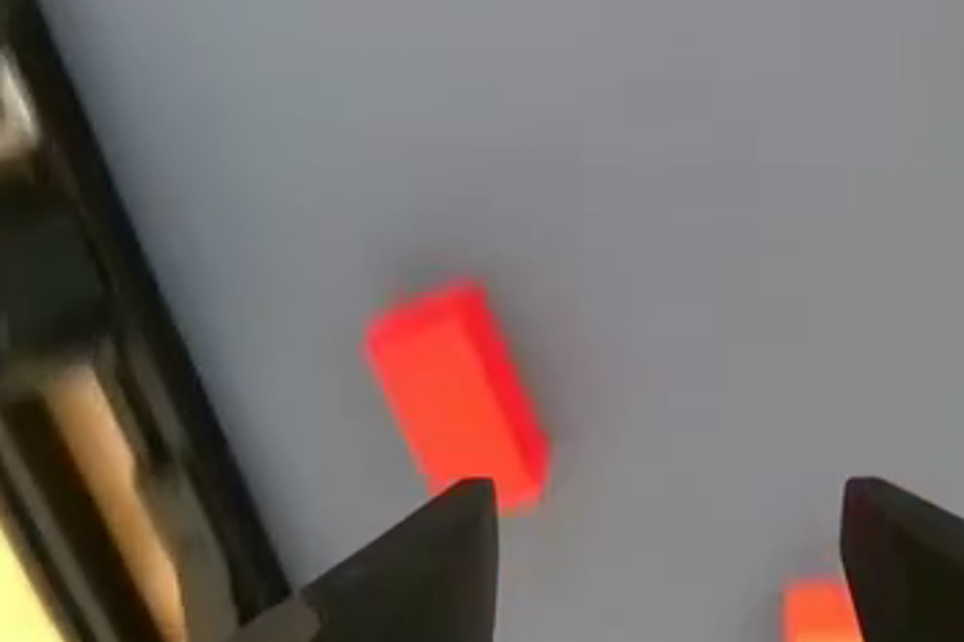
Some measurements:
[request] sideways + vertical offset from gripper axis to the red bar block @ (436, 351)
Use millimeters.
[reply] The in-plane displacement from the gripper axis to the red bar block @ (436, 351) amounts to 52 mm left and 25 mm down.
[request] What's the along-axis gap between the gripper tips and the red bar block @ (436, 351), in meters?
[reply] Ignoring sideways offset, the red bar block @ (436, 351) is ahead of the fingertips along the tool axis by 0.13 m.
